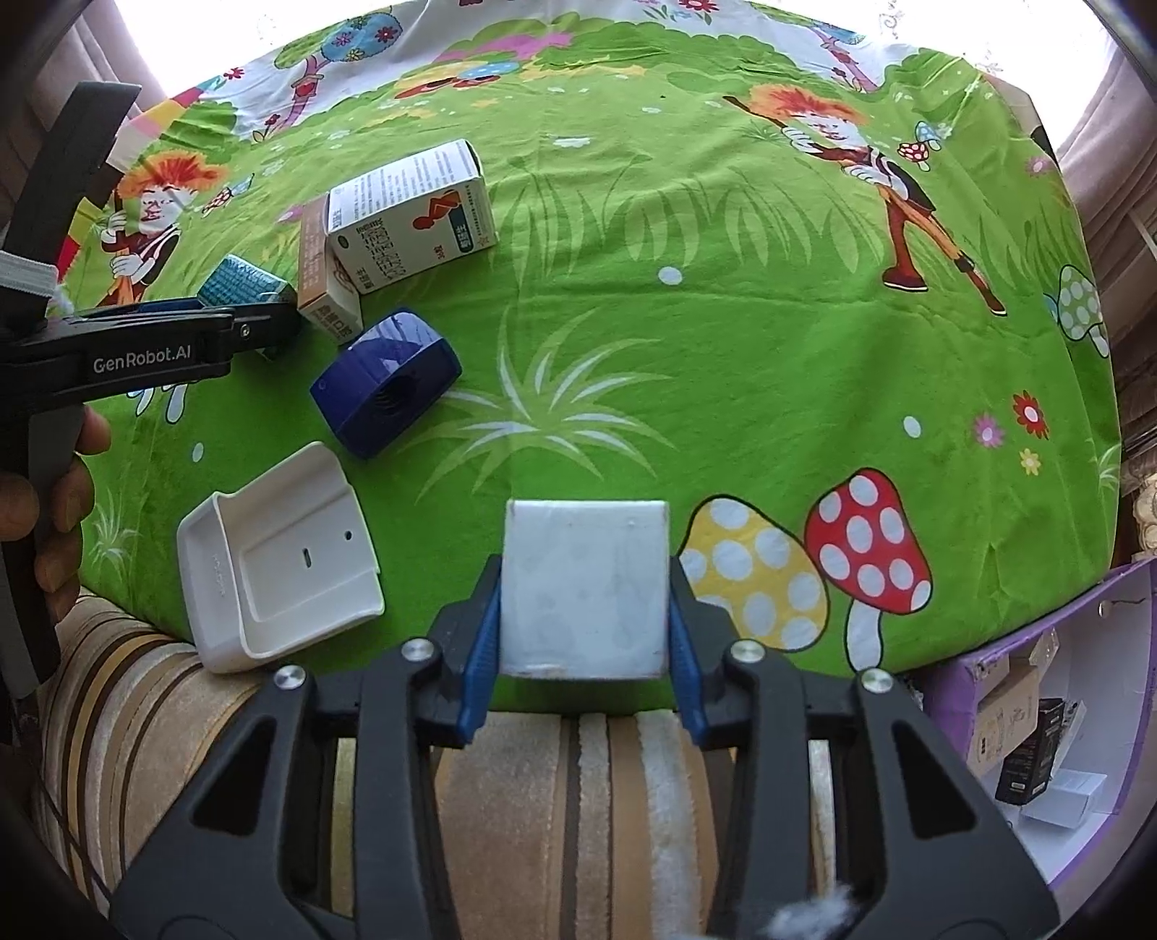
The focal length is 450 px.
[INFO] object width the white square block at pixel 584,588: 3.9 centimeters
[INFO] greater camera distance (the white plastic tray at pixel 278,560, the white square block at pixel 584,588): The white plastic tray
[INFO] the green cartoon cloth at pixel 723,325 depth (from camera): 16.5 centimeters
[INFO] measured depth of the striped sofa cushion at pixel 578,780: 8.7 centimeters
